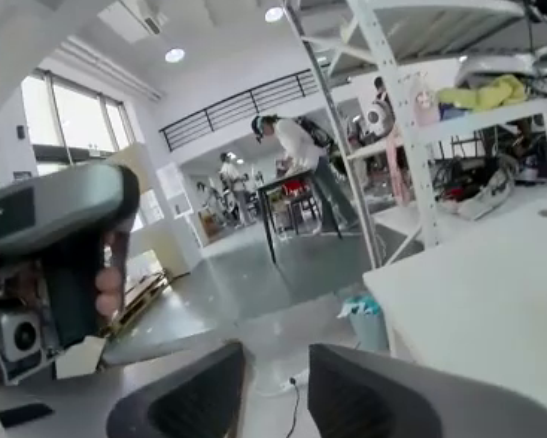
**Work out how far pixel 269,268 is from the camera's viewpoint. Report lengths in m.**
2.064 metres

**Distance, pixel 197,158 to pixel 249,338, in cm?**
677.9 centimetres

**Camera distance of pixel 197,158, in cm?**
706.2 centimetres

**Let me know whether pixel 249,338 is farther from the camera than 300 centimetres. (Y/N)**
N

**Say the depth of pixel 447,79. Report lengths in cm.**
285.8 centimetres

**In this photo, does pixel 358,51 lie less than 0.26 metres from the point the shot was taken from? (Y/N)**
N

